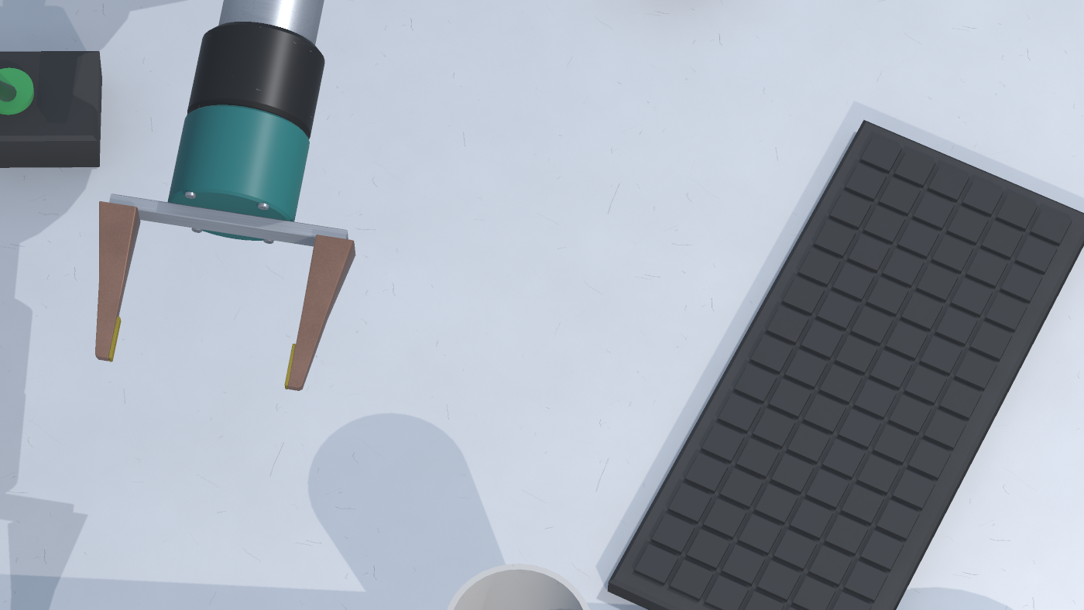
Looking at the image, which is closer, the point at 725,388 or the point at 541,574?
the point at 541,574

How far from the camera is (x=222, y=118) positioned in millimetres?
2232

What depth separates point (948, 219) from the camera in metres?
2.469

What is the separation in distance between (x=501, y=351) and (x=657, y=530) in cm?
13.5

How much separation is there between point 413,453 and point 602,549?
107 millimetres

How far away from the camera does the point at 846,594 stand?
235.5 centimetres

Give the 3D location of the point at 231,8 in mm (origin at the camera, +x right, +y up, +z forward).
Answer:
(-145, 138, 2264)

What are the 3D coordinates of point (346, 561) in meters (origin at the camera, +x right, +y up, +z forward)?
(-0.096, -0.126, 2.377)

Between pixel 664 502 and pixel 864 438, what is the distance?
0.346 ft

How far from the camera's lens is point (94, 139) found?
8.088 feet

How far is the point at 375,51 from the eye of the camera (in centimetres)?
253.0

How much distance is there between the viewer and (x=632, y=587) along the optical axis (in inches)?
92.82

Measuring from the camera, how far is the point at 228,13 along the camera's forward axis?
2266 millimetres

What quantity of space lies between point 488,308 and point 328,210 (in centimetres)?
10.0

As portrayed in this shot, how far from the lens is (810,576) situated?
7.752ft

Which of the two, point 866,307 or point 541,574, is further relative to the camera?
point 866,307

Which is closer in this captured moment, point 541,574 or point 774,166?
point 541,574
